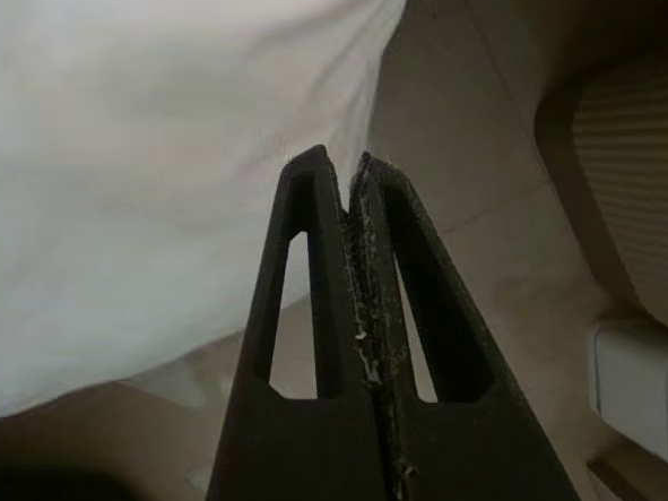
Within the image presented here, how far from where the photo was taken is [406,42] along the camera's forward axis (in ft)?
2.45

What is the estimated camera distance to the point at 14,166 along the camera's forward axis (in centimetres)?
17.8

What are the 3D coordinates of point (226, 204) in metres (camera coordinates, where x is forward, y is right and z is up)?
(0.222, -0.033, 0.014)

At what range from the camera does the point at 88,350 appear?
0.823 feet

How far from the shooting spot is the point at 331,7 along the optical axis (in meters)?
0.18

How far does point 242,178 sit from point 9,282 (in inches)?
2.94

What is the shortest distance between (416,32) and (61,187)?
616 millimetres

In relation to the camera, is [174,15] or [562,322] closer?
[174,15]

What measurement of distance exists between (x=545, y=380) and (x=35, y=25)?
80.4cm

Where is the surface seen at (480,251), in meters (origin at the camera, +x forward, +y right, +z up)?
(0.814, 0.160, -0.001)

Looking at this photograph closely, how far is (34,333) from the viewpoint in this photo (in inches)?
9.14

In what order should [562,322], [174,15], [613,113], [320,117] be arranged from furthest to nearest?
[562,322] → [613,113] → [320,117] → [174,15]

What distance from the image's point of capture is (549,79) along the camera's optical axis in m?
0.78

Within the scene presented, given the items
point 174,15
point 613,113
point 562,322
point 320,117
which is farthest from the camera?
point 562,322

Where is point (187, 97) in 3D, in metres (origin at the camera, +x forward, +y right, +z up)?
(0.184, -0.038, 0.039)

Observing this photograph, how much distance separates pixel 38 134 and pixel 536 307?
738mm

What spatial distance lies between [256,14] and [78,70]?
44mm

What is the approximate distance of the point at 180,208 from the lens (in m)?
0.21

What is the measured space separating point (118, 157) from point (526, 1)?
0.66 meters

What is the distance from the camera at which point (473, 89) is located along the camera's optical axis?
0.77 metres

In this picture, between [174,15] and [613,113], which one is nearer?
[174,15]

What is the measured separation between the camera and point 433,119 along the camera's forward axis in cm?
77.0
